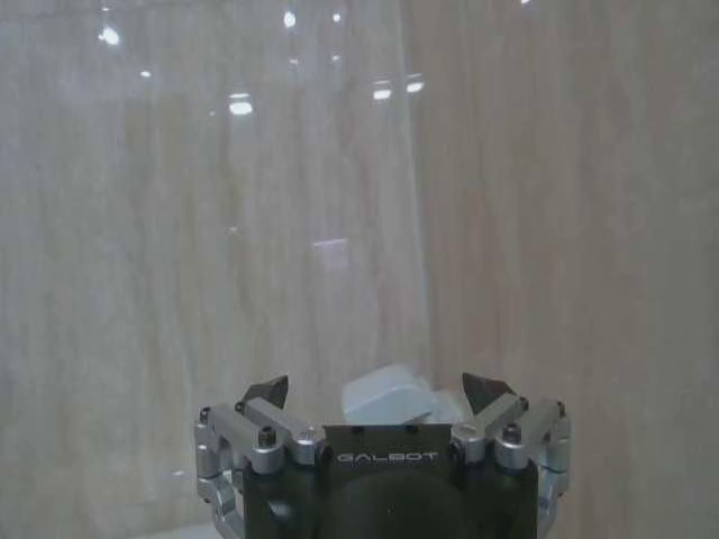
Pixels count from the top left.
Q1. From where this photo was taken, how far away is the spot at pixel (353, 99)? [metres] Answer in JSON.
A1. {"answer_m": 0.543}

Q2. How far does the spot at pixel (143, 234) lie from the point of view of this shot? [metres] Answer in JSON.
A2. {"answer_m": 0.542}

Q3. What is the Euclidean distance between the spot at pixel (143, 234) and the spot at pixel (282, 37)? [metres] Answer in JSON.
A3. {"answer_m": 0.303}

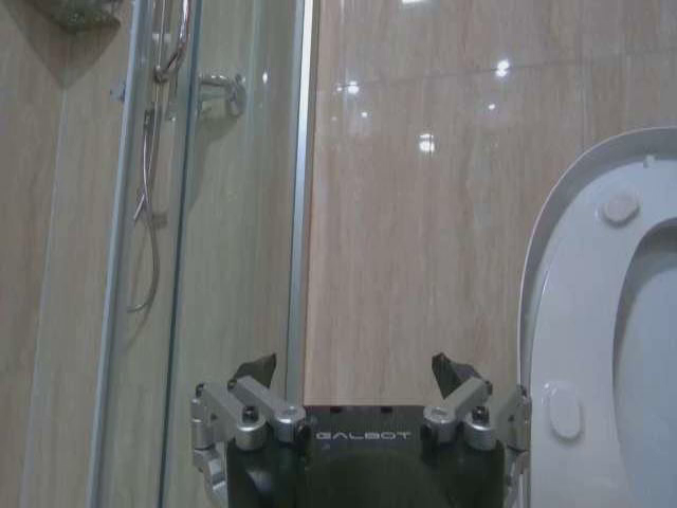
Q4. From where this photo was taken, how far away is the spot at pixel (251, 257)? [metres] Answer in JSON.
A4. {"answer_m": 0.648}

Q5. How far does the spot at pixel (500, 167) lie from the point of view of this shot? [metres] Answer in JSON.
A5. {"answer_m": 0.732}

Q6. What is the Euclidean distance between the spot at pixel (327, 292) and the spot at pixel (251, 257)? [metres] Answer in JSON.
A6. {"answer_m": 0.226}

